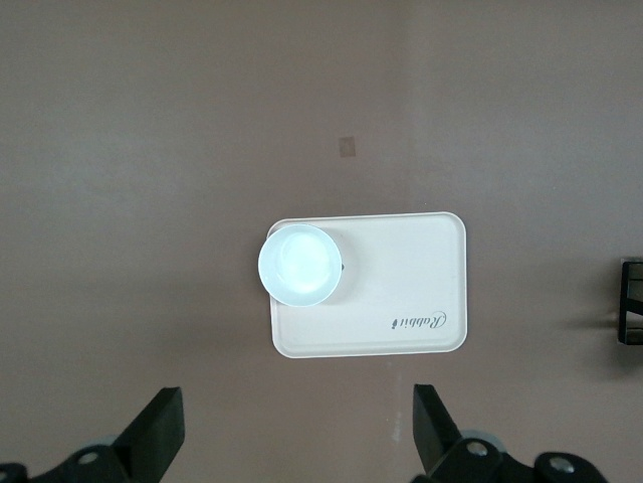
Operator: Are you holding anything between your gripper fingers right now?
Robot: No, they're empty.
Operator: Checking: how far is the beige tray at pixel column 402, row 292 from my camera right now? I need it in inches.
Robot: Roughly 24.0 inches from the viewpoint.
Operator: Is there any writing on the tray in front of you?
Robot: Yes, near one corner.
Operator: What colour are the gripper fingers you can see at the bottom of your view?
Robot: The gripper fingers are black.
